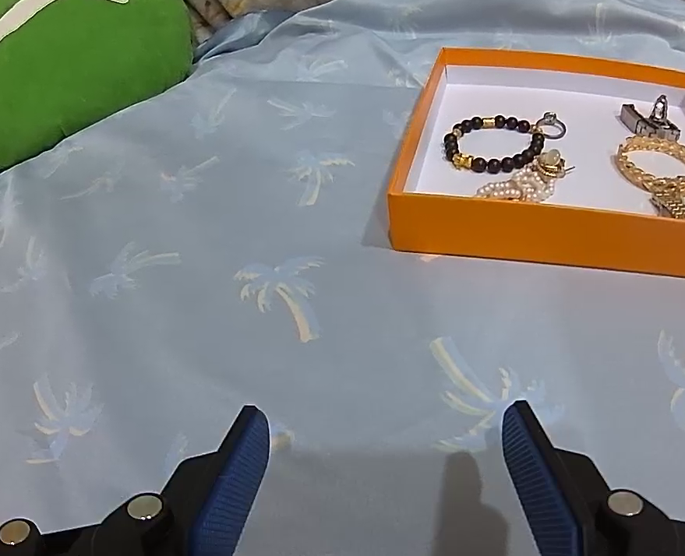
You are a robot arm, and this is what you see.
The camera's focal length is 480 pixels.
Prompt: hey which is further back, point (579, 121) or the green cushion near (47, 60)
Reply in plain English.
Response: The green cushion near (47, 60).

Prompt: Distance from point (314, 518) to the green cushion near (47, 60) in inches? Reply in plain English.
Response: About 19.0 in apart.

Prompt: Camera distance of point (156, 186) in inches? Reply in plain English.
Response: Point (156, 186) sits about 11.5 in away.

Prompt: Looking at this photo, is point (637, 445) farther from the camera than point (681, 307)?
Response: no

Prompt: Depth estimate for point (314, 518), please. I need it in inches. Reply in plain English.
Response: About 5.1 in from the camera.

